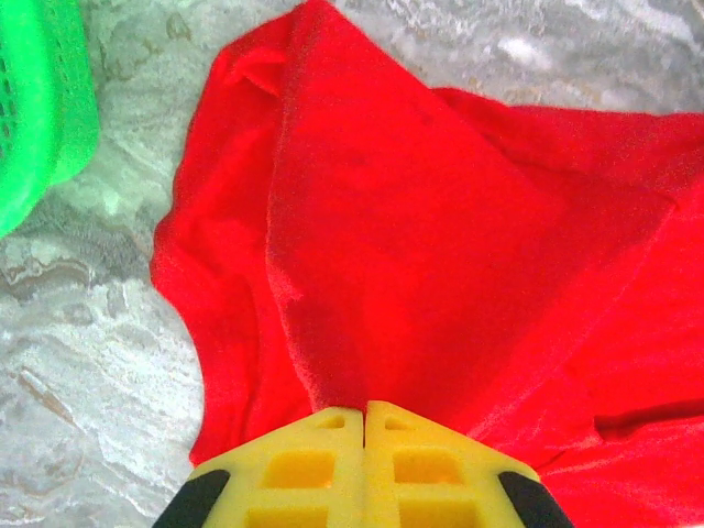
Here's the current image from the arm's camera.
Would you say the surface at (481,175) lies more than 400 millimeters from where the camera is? no
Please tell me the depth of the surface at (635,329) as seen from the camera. 267 millimeters from the camera.
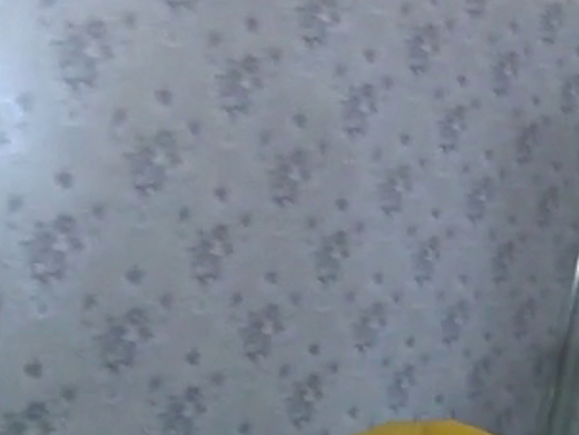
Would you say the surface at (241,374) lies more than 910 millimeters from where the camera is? no
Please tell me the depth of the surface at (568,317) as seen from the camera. 872 millimeters from the camera.
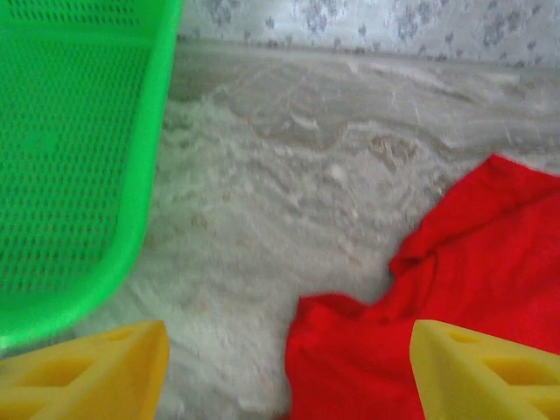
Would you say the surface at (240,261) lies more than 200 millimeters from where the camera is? yes
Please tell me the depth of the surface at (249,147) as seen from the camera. 341 millimeters from the camera.
